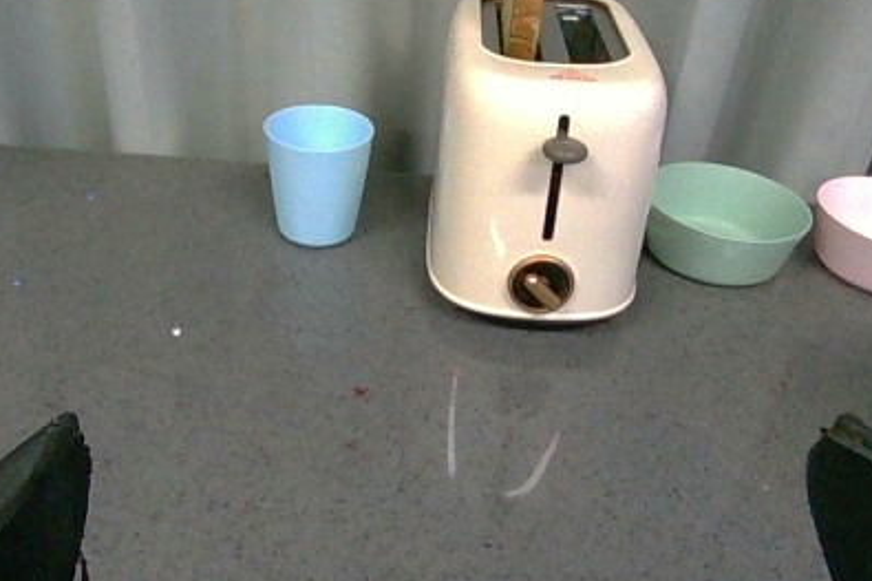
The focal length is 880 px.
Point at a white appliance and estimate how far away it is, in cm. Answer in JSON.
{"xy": [553, 140], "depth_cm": 47.5}
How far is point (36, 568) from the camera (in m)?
0.085
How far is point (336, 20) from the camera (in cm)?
68.1
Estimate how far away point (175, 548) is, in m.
0.409
